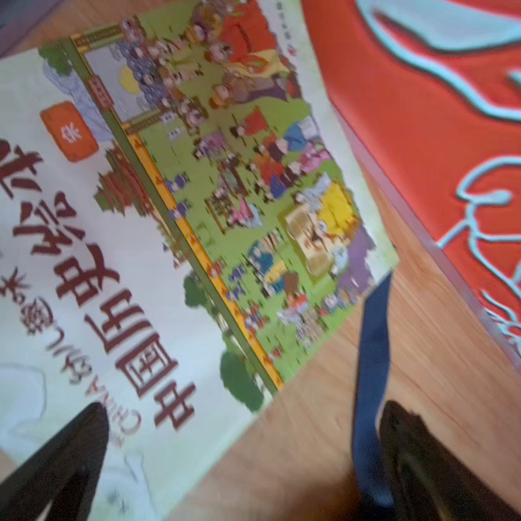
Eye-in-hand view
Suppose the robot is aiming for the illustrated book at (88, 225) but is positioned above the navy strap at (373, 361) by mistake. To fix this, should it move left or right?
left
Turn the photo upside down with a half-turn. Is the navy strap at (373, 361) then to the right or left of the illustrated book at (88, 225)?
left
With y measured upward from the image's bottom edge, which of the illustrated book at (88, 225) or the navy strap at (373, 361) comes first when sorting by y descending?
the illustrated book
